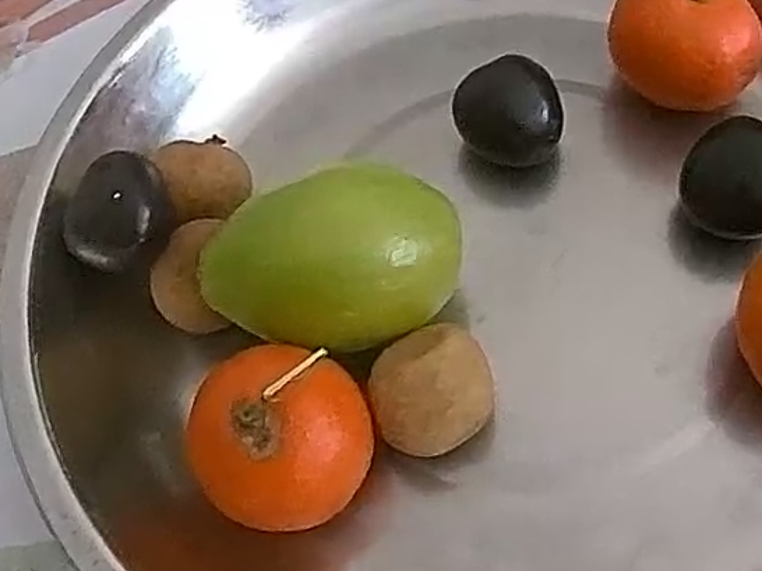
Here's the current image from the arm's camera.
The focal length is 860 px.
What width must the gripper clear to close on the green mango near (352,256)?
3.6 cm, roughly.
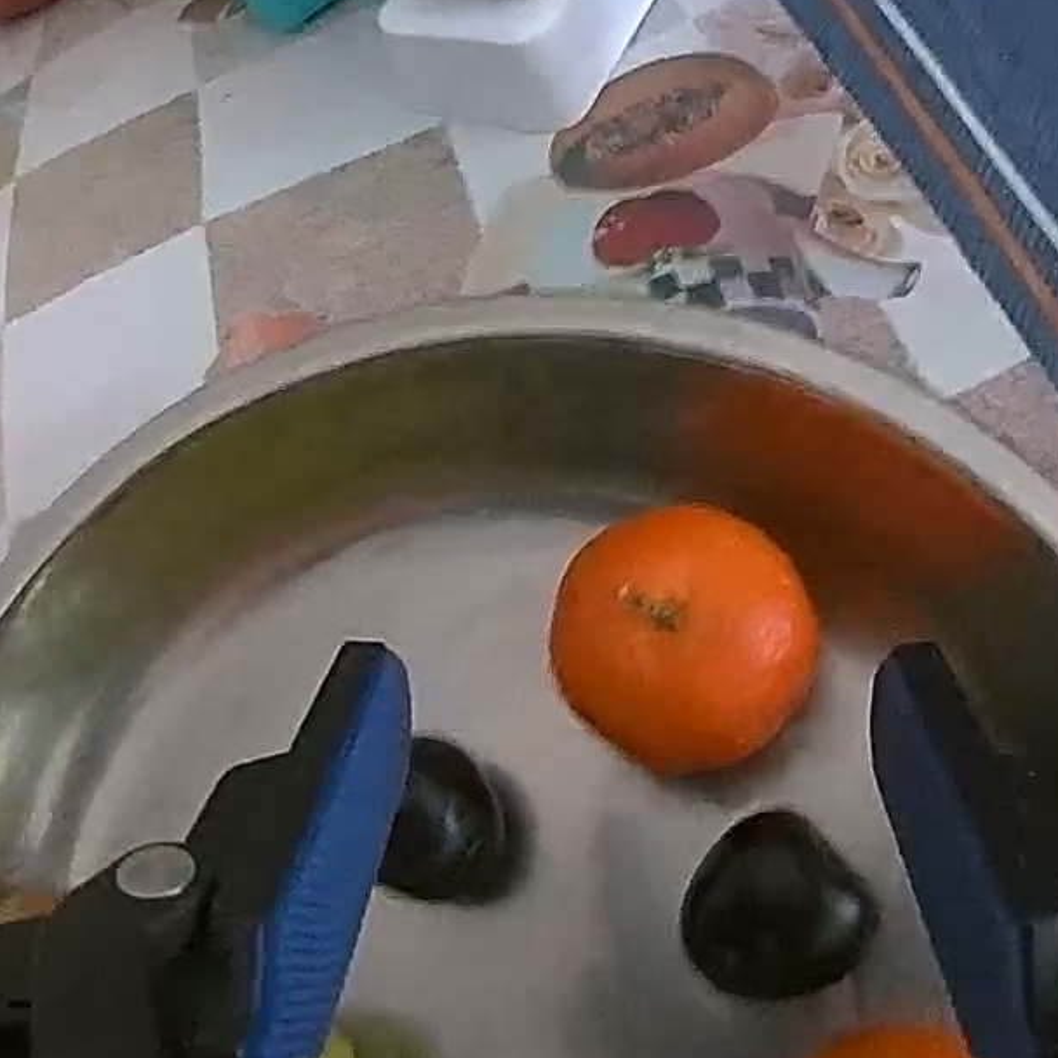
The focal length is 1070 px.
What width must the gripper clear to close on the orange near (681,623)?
3.9 cm, roughly.
